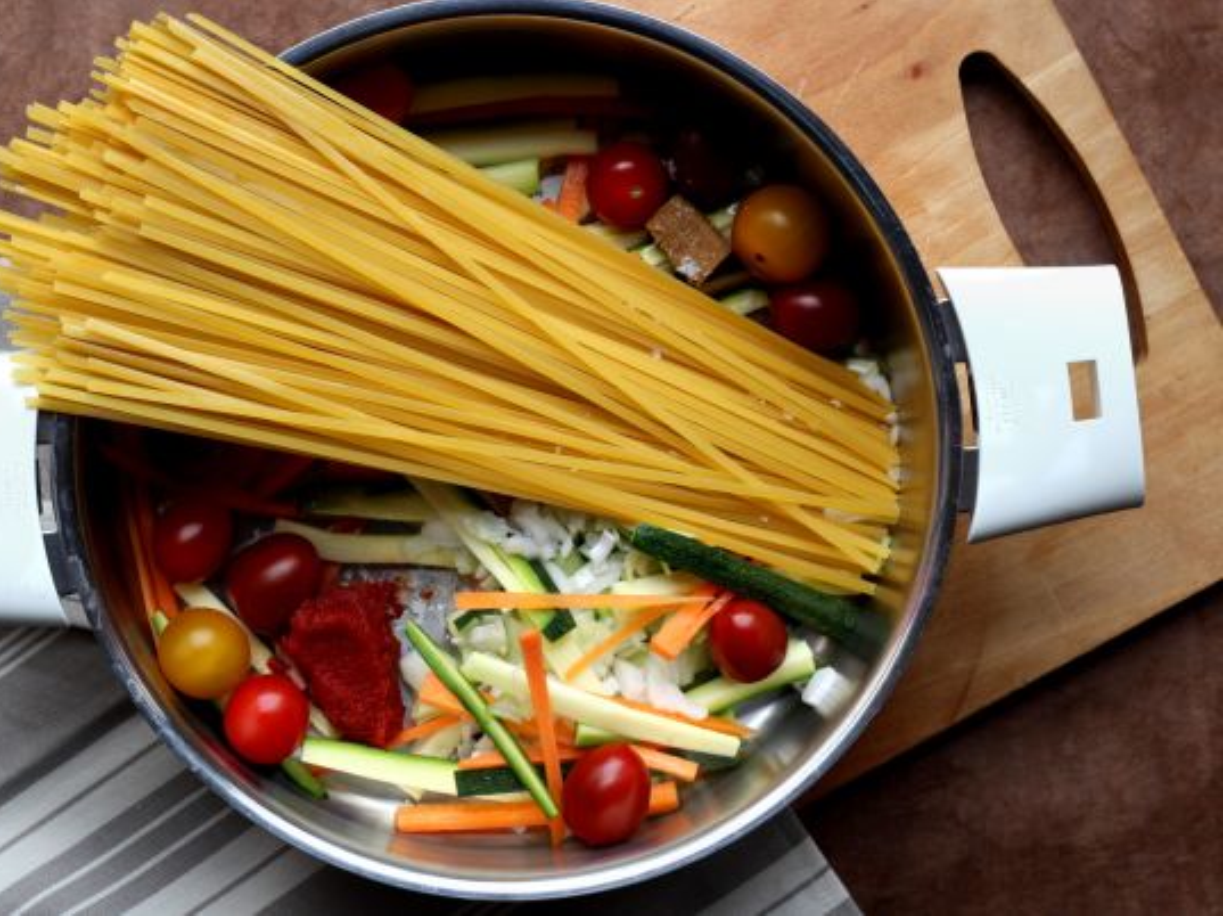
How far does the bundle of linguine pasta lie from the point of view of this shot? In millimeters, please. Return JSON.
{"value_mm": 549}
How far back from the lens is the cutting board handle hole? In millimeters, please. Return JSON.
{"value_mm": 605}
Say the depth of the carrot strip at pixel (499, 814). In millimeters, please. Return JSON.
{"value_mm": 571}
